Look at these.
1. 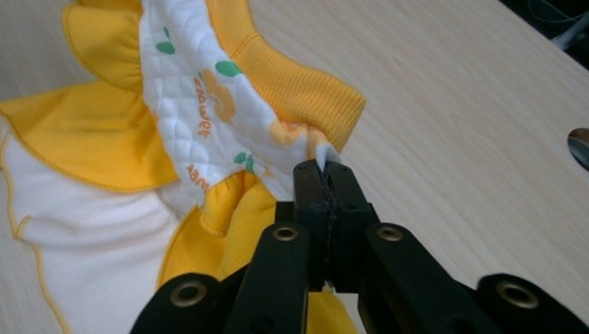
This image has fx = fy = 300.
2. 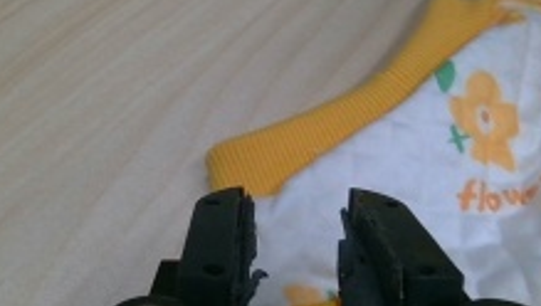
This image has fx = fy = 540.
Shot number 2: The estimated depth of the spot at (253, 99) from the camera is 18.1 cm.
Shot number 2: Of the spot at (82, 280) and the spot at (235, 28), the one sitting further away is the spot at (235, 28).
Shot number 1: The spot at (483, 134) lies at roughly 25.5 cm from the camera.
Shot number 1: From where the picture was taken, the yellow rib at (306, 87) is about 9.2 cm away.
